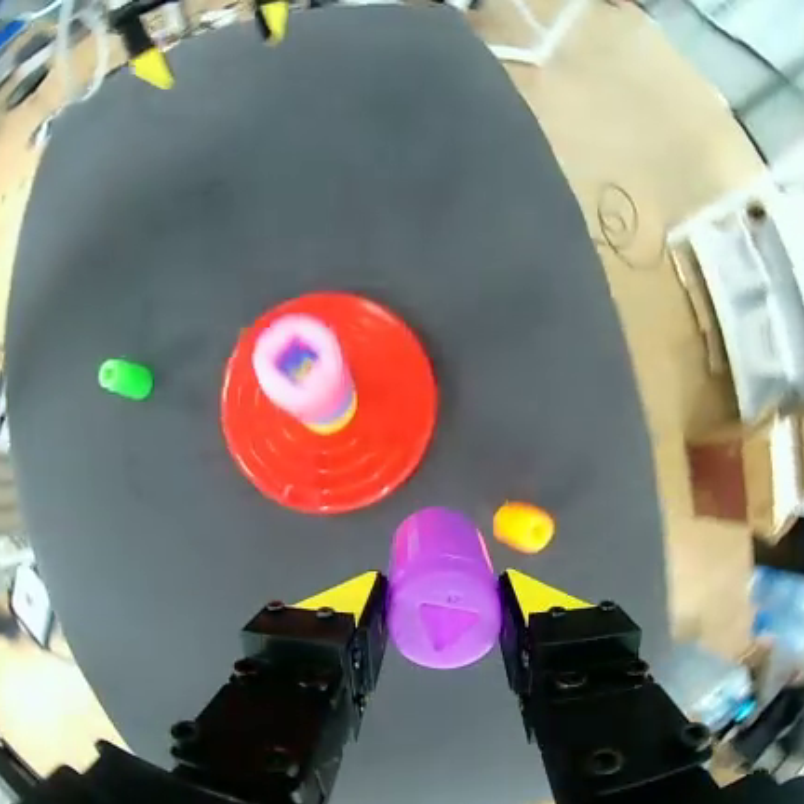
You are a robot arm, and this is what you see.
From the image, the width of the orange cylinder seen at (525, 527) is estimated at 3.9 cm.
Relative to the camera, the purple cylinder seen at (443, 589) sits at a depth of 9.3 cm.
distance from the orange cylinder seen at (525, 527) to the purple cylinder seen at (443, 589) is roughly 21.2 cm
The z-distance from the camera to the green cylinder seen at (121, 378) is 22.0 cm.
